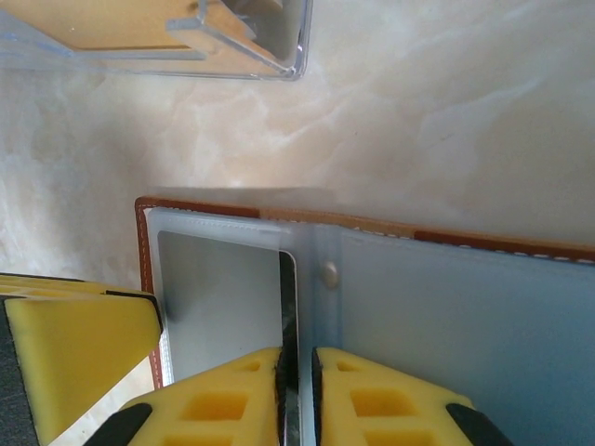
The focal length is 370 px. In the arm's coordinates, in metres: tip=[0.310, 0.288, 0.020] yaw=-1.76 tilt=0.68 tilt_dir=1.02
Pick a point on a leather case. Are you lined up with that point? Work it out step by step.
Leather case: at (482, 315)
Spot straight below the gripper: (308, 358)
Offset right in the image: about 0.039 m
Offset up in the image: about 0.022 m
Image right, in the arm's axes = (cos(yaw), sin(yaw)) = (cos(-1.76), sin(-1.76)) = (-0.188, -0.982)
Image up, in the arm's axes = (-sin(yaw), cos(yaw)) = (0.982, -0.188)
Move = offset right * image right + offset up * image up = 0.039 * (-0.188, -0.982) + 0.022 * (0.982, -0.188) = (0.014, -0.042) m
New position = tip + move = (0.310, 0.288) + (0.014, -0.042) = (0.324, 0.246) m
Distance to move = sqrt(0.014^2 + (-0.042)^2) = 0.044 m
Lined up (within 0.02 m)? 0.044 >= 0.02, so no
